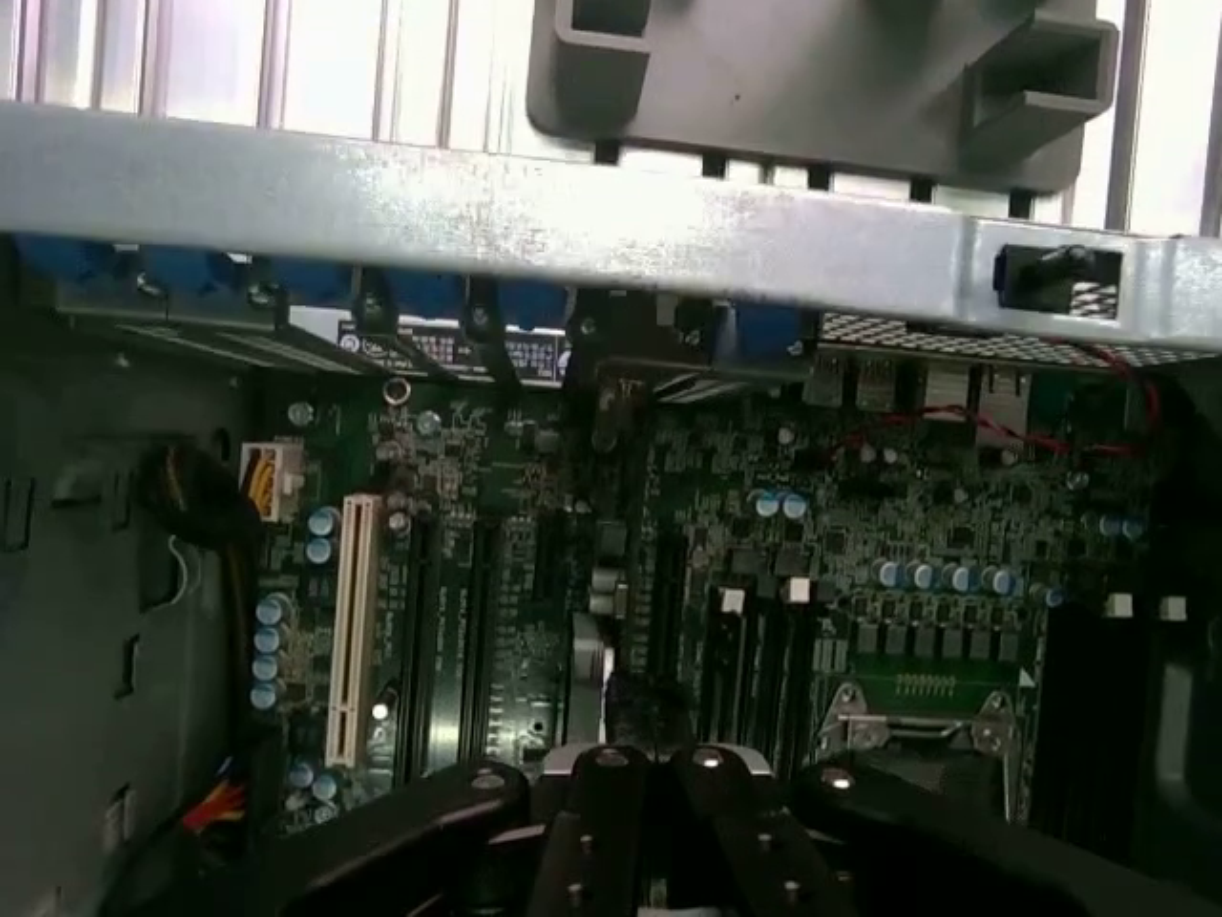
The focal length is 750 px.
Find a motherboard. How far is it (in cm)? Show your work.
Location: (837, 574)
Opposite edges: (258, 604), (1129, 593)
Span in the image = sqrt((1129 - 258)^2 + (604 - 593)^2) = 871 px
True span: about 30.0 cm
Depth = focal length * true span / span in the image = 750 * 30.0 / 871 = 25.8 cm
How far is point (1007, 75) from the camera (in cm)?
26.3
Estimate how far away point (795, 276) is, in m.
0.106
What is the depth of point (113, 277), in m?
0.135
